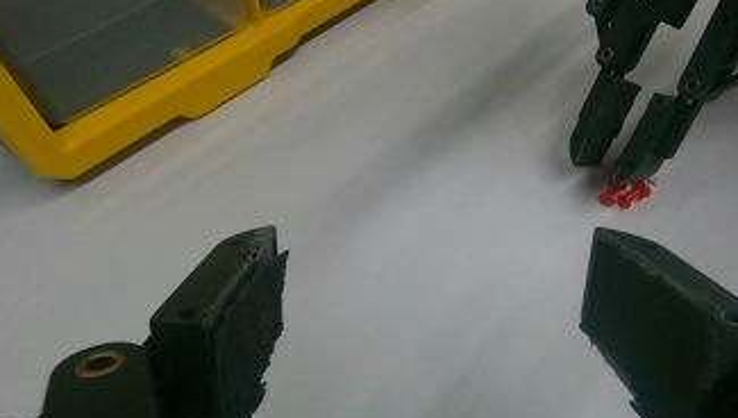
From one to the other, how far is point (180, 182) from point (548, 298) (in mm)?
180

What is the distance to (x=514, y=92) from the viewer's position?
0.905 ft

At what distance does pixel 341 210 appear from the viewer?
0.230 metres

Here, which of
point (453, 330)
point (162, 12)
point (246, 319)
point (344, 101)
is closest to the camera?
point (246, 319)

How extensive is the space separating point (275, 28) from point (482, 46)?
0.123 meters

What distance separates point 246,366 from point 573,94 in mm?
250

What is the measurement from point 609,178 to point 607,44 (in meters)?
0.062

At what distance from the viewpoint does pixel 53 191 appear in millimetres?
250

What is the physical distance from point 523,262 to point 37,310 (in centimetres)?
20.4

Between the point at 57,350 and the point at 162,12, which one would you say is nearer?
the point at 57,350

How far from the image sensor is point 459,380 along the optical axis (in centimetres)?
17.6

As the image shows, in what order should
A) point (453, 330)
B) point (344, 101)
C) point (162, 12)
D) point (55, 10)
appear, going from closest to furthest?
point (453, 330)
point (55, 10)
point (162, 12)
point (344, 101)

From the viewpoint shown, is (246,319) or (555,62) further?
(555,62)

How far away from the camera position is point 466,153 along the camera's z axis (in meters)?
0.248

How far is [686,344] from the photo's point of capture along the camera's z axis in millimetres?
71

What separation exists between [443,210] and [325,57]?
0.135 metres

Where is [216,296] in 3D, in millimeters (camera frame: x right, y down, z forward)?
(-23, 13, 74)

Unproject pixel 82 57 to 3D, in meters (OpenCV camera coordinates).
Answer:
(-0.128, -0.067, 0.228)

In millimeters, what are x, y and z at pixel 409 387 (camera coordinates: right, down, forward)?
(15, 65, 176)

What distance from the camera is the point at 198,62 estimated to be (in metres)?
0.267

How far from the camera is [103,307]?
0.676ft

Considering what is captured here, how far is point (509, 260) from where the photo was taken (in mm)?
207

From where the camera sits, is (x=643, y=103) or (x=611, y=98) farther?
(x=643, y=103)
